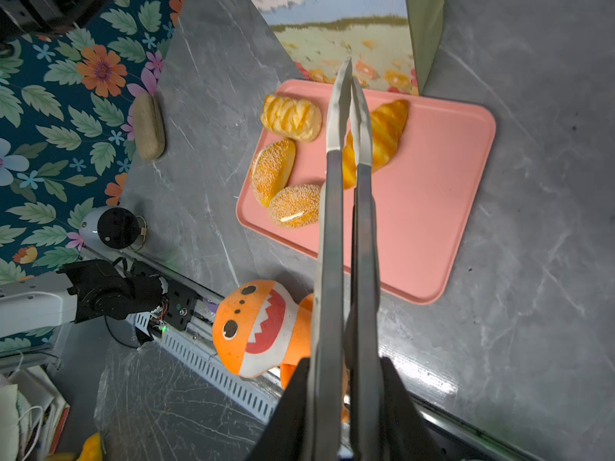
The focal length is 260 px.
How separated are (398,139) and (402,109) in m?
0.041

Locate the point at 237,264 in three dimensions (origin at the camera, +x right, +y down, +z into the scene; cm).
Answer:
(-12.4, 5.8, 50.5)

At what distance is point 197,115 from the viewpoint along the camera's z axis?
613 millimetres

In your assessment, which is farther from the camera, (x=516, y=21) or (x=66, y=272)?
(x=66, y=272)

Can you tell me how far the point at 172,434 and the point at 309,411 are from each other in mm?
596

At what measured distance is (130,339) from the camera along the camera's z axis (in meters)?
0.611

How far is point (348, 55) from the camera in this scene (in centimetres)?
34.4

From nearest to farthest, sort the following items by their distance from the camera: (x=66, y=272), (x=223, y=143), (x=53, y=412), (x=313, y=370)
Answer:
1. (x=313, y=370)
2. (x=66, y=272)
3. (x=223, y=143)
4. (x=53, y=412)

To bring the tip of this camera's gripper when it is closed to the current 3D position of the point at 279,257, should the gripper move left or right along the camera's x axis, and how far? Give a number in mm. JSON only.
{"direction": "left", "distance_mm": 57}

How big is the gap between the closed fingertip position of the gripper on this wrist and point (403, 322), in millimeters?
293

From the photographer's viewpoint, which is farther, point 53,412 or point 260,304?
point 53,412

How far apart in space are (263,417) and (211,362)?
0.132 m

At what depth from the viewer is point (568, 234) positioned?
0.883ft

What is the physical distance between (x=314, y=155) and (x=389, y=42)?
7.86 inches

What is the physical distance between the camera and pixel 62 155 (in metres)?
0.671

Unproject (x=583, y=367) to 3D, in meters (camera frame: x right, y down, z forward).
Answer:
(0.306, 0.144, 0.252)

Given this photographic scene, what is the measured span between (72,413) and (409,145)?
2.905ft

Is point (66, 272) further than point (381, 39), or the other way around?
point (66, 272)

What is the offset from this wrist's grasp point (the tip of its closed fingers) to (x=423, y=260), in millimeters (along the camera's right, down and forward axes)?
(149, -9, 248)

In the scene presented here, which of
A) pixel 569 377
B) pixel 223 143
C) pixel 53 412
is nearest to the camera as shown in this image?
pixel 569 377

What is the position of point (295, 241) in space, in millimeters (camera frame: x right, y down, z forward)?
(-16, 17, 447)

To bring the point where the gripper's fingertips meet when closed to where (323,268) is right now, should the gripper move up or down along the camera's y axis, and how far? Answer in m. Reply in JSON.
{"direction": "up", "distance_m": 0.037}

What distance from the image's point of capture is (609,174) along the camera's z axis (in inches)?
10.03

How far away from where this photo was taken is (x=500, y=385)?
288mm

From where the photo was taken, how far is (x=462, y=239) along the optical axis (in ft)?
1.066

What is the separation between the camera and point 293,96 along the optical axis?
0.486m

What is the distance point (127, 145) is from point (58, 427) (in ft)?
2.076
